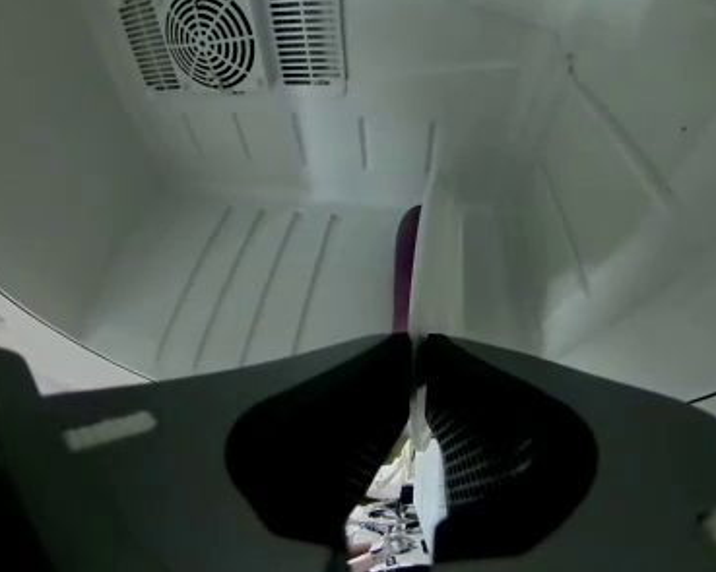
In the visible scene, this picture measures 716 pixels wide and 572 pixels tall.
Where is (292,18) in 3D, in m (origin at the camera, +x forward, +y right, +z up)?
(0.153, -0.058, 0.181)

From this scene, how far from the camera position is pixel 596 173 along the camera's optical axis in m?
0.11

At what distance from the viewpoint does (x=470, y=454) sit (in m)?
0.10

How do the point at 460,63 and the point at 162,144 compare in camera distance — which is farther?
the point at 162,144

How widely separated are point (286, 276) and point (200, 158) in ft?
0.54

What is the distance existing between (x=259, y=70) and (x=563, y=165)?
236 mm

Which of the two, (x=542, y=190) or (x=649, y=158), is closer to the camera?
(x=649, y=158)

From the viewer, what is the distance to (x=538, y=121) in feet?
0.52

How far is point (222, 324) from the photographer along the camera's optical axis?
264 mm

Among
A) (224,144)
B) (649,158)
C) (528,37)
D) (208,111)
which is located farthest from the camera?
(224,144)

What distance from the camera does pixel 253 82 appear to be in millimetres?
200

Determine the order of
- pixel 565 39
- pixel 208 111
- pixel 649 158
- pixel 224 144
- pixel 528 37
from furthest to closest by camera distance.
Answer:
1. pixel 224 144
2. pixel 208 111
3. pixel 528 37
4. pixel 565 39
5. pixel 649 158

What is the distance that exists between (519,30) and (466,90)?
60 mm

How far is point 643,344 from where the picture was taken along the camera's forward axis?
0.298 feet

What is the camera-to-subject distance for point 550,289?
0.565 ft

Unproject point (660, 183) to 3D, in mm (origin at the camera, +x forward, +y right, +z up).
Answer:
(69, 112, 31)

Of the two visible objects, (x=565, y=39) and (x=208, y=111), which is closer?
(x=565, y=39)

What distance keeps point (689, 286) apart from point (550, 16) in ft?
0.59

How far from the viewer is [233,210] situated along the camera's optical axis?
12.60 inches

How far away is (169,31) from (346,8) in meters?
0.15

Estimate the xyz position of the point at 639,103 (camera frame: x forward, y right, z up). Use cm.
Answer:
(6.8, 11.4, 6.8)

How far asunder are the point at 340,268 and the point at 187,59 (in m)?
0.23

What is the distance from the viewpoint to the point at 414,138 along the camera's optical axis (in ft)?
0.74
